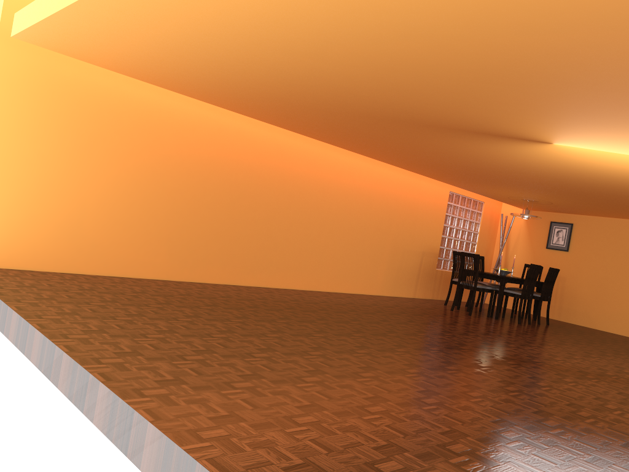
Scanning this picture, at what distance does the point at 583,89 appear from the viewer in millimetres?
2905

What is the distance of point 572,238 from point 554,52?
6.96 m

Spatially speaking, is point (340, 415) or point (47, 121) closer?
point (340, 415)

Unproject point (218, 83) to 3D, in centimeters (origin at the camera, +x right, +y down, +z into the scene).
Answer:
(-74, -117, 418)

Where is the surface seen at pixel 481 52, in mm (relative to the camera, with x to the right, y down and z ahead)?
(808, -888, 2638)

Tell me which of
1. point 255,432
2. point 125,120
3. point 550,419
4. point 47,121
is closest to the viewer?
point 255,432

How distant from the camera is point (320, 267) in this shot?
6797 millimetres

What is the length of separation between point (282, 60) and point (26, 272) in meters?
2.75

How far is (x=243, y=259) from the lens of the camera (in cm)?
599

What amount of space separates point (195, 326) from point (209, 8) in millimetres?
1877

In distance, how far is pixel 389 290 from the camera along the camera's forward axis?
25.5 ft

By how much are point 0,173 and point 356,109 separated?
9.34 feet

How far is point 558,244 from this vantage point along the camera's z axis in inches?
348

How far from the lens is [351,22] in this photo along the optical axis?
2548mm

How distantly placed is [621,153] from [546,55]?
81.6 inches

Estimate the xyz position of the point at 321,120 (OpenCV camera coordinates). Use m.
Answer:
(0.06, -1.03, 4.86)

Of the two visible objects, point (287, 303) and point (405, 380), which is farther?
point (287, 303)

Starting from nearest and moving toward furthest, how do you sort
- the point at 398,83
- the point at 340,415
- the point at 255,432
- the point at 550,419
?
the point at 255,432 < the point at 340,415 < the point at 550,419 < the point at 398,83

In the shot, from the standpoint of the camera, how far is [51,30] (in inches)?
139

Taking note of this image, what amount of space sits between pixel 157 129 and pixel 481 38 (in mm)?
3479

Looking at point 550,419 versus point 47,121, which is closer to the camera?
point 550,419

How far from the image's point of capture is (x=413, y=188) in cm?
787

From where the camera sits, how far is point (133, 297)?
13.5 feet
